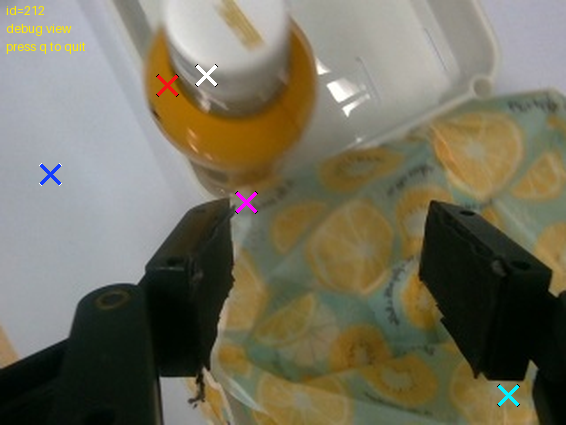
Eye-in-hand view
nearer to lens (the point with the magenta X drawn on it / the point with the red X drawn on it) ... point with the red X drawn on it
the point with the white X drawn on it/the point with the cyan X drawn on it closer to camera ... point with the white X drawn on it
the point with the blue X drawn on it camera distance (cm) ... 24.0
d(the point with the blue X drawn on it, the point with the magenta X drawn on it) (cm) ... 13.8
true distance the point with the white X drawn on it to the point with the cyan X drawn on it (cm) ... 20.8
